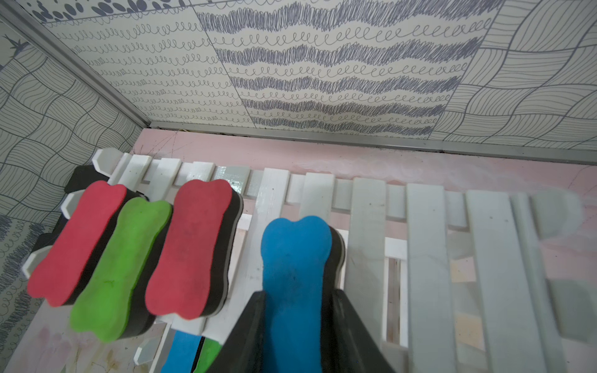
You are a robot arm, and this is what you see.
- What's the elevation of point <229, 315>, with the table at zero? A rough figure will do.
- It's 28 cm up.
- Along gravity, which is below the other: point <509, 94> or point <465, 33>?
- Point <509, 94> is lower.
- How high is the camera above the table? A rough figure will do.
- It's 40 cm up.
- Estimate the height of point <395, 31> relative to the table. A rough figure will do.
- Its height is 21 cm.
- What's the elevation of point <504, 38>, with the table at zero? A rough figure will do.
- Its height is 19 cm.
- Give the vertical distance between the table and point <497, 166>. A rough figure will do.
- It's 0 cm up.
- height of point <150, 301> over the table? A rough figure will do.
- Its height is 30 cm.
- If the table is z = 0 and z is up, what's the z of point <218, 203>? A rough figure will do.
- It's 30 cm up.
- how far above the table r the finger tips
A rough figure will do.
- The drop is 30 cm.
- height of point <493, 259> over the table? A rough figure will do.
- It's 28 cm up.
